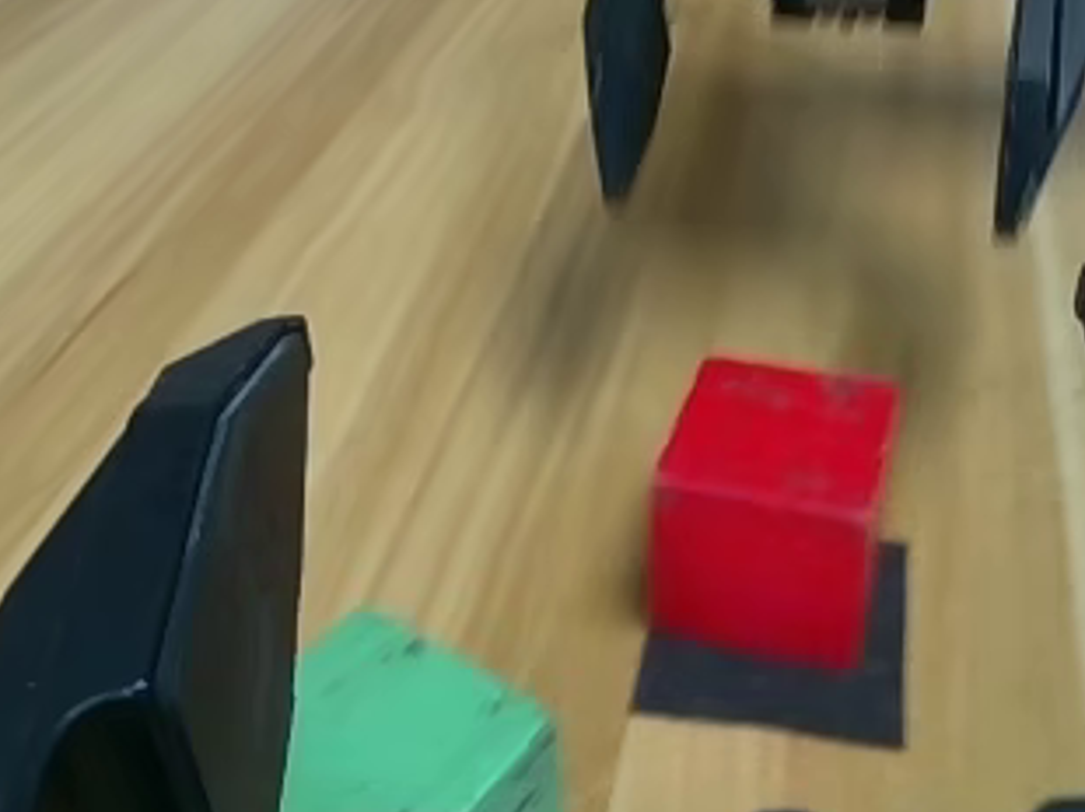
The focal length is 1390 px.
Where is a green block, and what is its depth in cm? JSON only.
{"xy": [407, 733], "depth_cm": 20.0}
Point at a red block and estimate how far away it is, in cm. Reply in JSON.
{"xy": [775, 460], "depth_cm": 24.8}
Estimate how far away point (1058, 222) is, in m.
0.388
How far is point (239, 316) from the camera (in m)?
0.365
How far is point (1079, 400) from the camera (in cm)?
32.3
